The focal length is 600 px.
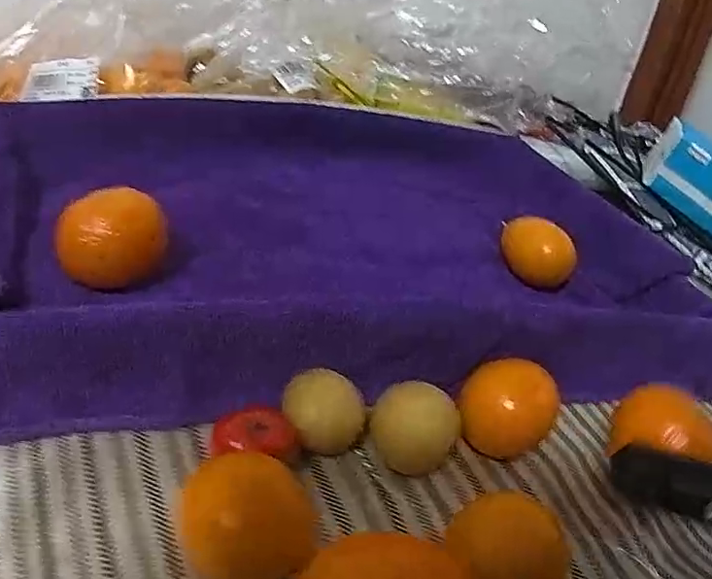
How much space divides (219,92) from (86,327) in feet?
0.889

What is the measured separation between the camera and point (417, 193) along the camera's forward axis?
0.341m

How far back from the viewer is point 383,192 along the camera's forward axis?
333mm

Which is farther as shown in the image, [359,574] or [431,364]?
[431,364]

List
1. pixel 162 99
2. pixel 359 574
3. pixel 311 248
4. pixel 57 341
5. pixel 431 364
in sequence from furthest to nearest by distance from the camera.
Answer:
pixel 162 99
pixel 311 248
pixel 431 364
pixel 57 341
pixel 359 574

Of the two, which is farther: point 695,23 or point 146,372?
point 695,23

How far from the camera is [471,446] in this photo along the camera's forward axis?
7.36 inches

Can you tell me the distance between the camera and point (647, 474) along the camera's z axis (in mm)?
153

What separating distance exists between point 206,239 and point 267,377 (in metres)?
0.103

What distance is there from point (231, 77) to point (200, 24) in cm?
6.3

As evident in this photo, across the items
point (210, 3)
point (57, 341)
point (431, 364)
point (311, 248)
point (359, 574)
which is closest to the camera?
point (359, 574)

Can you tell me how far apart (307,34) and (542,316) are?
0.989 ft

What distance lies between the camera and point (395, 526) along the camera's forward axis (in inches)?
6.07

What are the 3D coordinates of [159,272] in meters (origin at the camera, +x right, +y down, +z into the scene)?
(-0.075, -0.009, 0.222)

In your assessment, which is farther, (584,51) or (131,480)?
(584,51)

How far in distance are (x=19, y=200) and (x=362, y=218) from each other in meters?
0.164

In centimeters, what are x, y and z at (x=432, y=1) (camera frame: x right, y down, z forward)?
(6.0, -24.2, 45.1)

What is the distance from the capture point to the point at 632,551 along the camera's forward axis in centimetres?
16.3

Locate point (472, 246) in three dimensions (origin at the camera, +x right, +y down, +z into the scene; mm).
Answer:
(59, -23, 302)

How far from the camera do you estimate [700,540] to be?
0.173m

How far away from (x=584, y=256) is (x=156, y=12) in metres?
0.330

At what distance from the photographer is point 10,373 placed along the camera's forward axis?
0.139 m

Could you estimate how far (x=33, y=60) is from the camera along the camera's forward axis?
1.162ft
